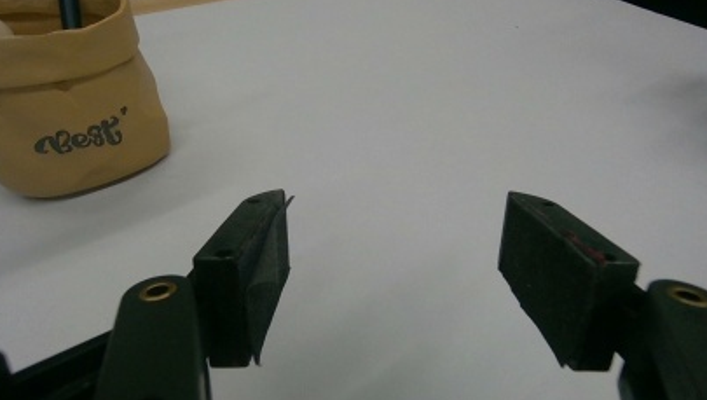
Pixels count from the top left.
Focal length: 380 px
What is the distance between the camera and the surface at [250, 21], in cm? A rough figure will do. about 34 cm
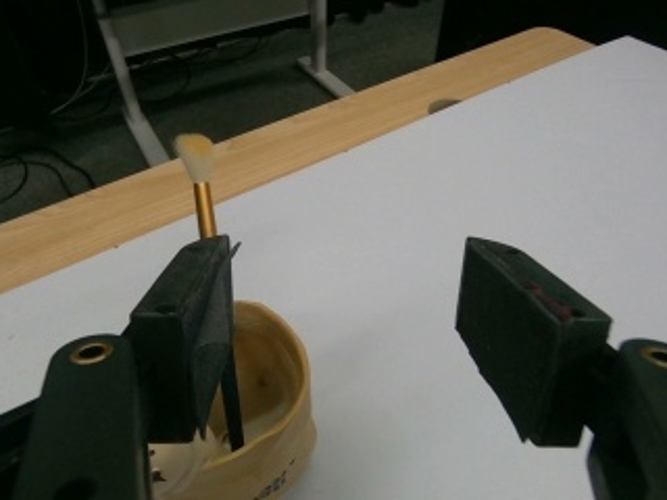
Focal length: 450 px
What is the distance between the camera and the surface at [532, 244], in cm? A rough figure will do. about 32 cm
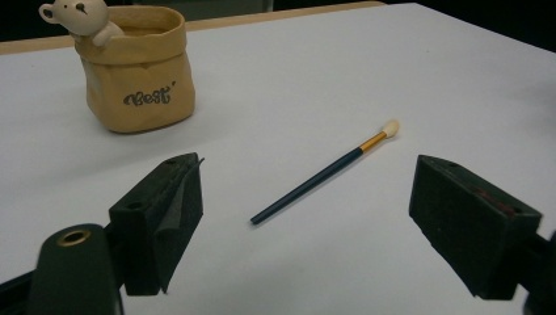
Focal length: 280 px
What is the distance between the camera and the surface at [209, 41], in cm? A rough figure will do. about 37 cm
